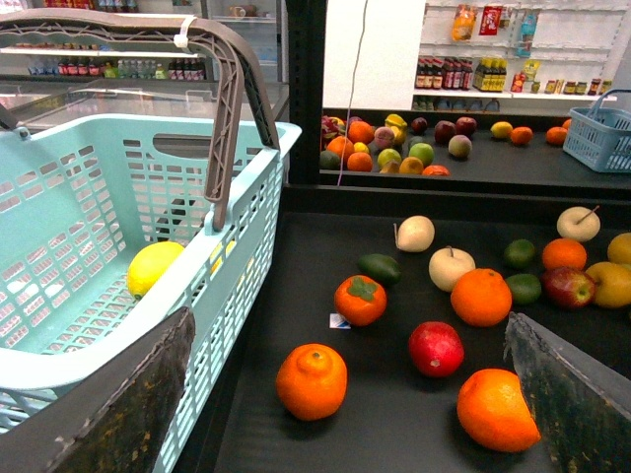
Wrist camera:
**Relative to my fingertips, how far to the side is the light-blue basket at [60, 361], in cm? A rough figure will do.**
11 centimeters left to line up with the light-blue basket at [60, 361].

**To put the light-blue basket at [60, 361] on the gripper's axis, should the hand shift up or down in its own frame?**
To aim directly at the light-blue basket at [60, 361], the end effector must shift, in its own frame, down.

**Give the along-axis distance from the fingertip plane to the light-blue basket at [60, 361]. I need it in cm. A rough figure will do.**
Still 4 centimeters.

